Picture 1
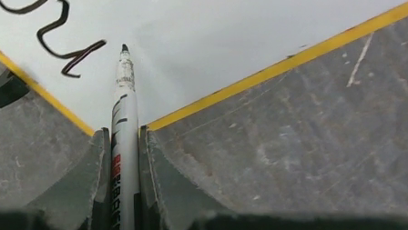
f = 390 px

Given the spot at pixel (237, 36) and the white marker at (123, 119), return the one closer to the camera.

That's the white marker at (123, 119).

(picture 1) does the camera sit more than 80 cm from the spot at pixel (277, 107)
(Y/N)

N.

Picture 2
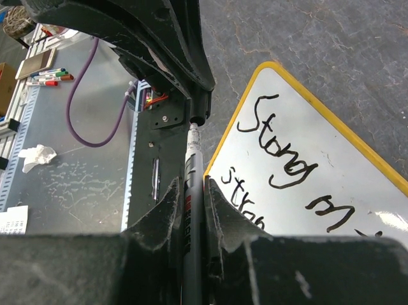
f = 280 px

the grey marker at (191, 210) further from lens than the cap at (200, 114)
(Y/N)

N.

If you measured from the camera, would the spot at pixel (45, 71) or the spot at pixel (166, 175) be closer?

That's the spot at pixel (166, 175).

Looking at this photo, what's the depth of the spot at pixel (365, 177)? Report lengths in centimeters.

Its depth is about 20 cm.

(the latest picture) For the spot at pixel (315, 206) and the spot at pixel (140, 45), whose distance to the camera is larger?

I'd go with the spot at pixel (315, 206).

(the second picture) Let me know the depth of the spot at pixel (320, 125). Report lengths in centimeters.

Approximately 22 cm.

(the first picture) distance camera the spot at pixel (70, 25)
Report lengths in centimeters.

I'd say 19 cm.

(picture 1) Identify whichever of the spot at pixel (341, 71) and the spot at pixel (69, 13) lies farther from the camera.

Looks like the spot at pixel (341, 71).

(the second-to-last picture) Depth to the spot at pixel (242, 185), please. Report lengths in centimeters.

Roughly 34 cm.

